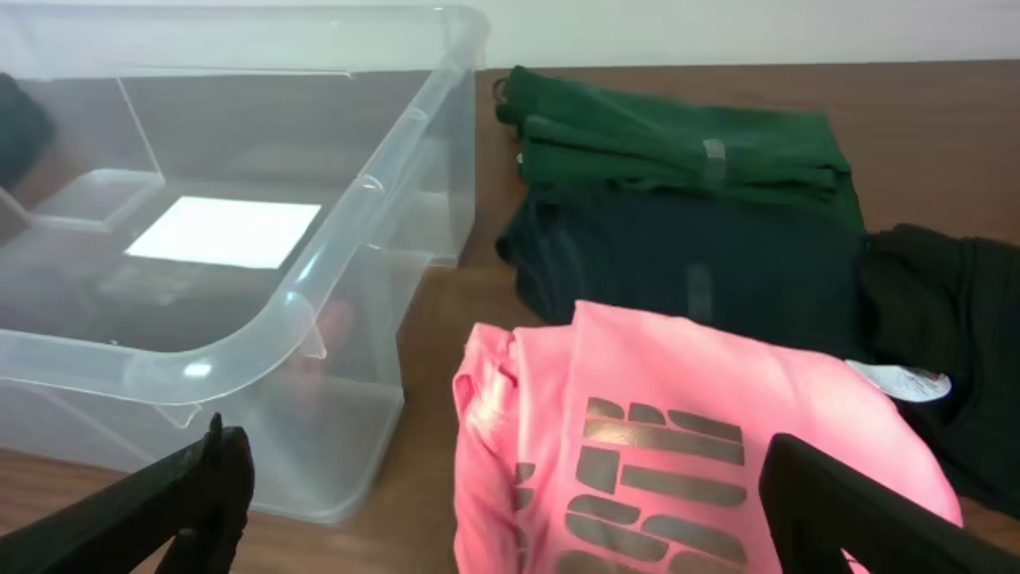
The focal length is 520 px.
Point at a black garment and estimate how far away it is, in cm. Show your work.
Pixel: (738, 265)
Edge pixels: (497, 243), (856, 287)
Span in pixels = sqrt((856 - 497)^2 + (287 - 243)^2) = 362 px
Physical span: about 20.5 cm
Distance = focal length * physical span / span in pixels = 520 * 20.5 / 362 = 29.4 cm
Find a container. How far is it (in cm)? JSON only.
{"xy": [239, 192], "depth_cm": 40.1}
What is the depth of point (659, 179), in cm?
35.5
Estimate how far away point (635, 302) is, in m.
0.28
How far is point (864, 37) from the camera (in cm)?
53.5
